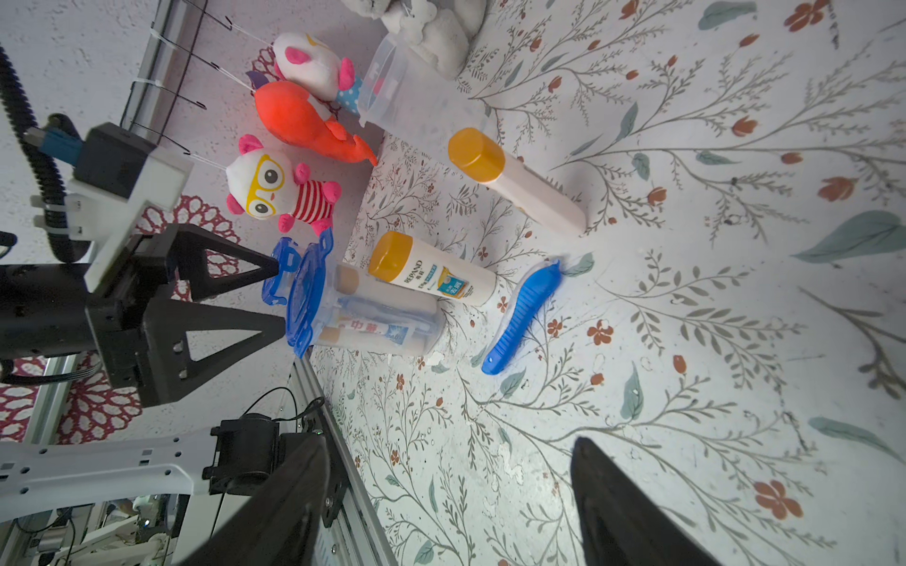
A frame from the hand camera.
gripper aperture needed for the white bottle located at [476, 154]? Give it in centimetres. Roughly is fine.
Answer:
2
